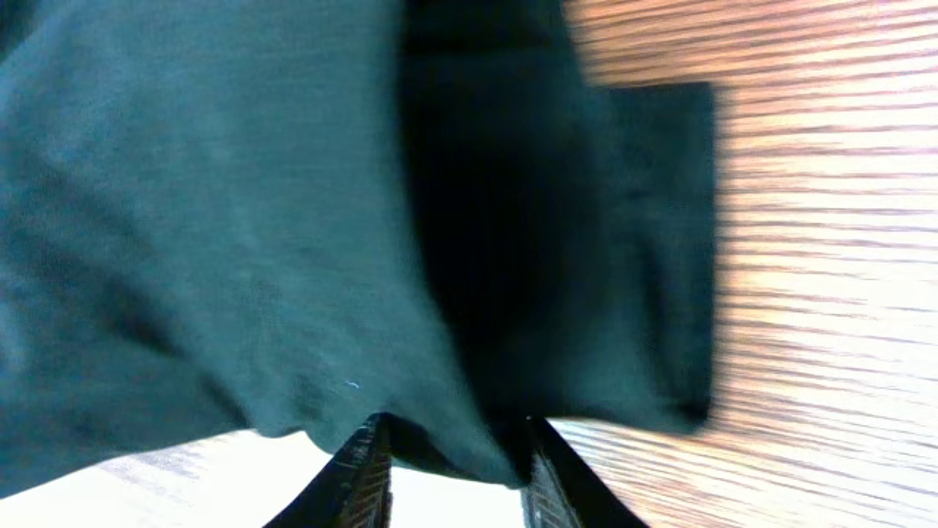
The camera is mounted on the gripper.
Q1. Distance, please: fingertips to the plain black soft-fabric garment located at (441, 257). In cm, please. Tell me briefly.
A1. I'd put it at 3.9 centimetres.

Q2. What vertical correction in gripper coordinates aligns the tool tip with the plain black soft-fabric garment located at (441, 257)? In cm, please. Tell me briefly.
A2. You'd move 2.7 centimetres up.

